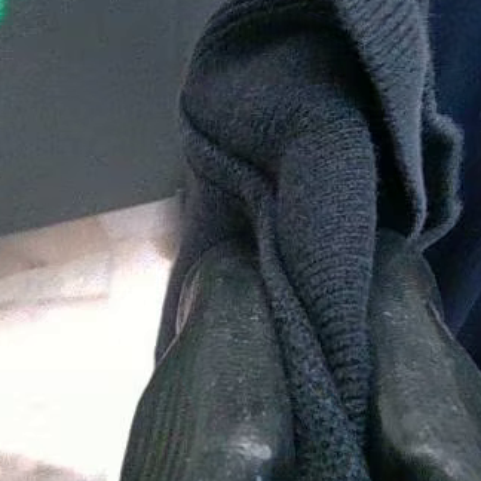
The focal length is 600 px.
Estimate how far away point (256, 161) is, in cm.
8.4
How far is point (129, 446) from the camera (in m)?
0.057
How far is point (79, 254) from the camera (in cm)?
98.0
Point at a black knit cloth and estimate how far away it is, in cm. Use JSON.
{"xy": [318, 141], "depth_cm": 7.3}
